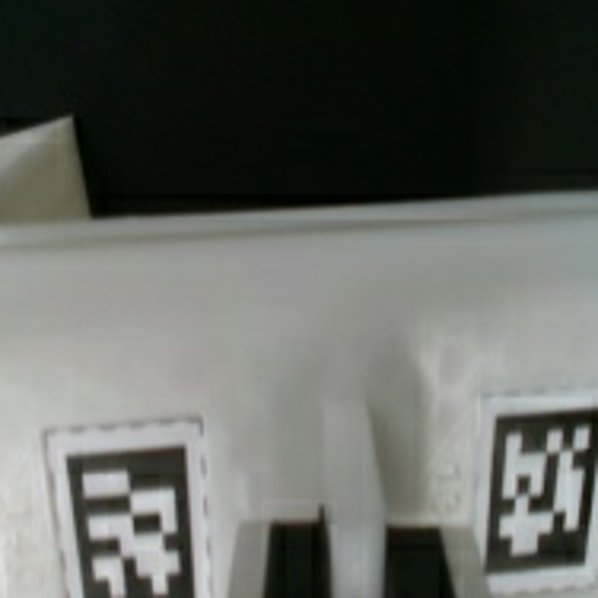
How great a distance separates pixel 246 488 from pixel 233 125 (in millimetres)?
54

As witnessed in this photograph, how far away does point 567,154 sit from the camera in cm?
13.8

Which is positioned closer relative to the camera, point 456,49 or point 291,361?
point 291,361

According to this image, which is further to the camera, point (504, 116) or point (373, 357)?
point (504, 116)

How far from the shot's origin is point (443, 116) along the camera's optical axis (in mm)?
135

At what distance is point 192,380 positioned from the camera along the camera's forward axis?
110 mm

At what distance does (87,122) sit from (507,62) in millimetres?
111

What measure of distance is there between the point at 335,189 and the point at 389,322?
37 millimetres

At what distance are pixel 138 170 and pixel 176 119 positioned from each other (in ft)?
0.043

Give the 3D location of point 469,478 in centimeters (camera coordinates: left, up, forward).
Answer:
(-4.0, -2.4, 11.6)

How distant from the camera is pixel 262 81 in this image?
13.2cm

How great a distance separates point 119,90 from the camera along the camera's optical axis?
0.430ft

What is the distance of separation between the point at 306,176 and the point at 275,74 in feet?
0.057

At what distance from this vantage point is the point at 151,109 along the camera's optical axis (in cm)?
13.2

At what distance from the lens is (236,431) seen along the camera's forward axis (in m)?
0.112

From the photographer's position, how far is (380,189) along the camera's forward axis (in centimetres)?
13.8

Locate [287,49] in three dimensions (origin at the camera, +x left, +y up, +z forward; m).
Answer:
(0.003, 0.037, 0.130)

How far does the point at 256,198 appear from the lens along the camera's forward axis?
13.8 centimetres

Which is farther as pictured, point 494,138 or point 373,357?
point 494,138

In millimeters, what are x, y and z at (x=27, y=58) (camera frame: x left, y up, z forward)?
(68, 34, 129)

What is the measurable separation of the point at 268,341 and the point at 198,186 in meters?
0.041
